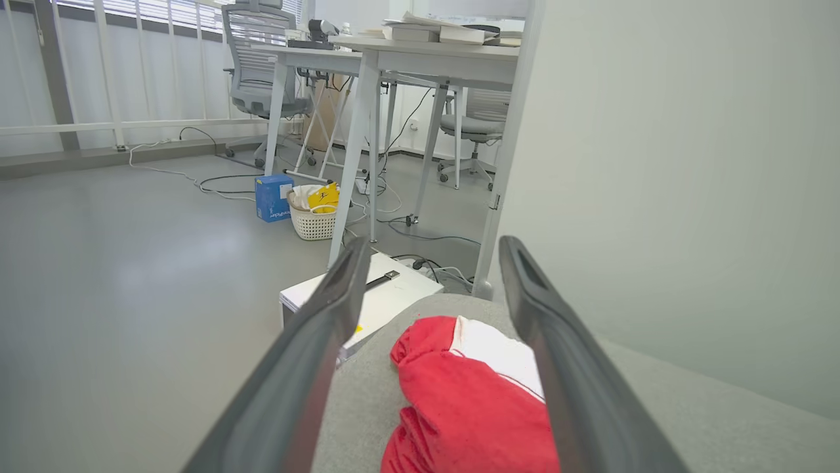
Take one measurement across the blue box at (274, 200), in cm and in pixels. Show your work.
Real size ≈ 22.3 cm
Edge pixels: (274, 175), (274, 221)
Size in the image = 221 - 175 = 46 px
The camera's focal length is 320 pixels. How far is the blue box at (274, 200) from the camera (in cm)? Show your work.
Distance = focal length · real size / size in the image = 320 · 22.3 / 46 = 155.1 cm
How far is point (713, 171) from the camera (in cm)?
48.9
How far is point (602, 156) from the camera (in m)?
0.57
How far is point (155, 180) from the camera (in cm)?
198.6
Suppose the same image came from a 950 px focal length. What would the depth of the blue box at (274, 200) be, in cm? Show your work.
Distance = focal length · real size / size in the image = 950 · 22.3 / 46 = 460.5 cm
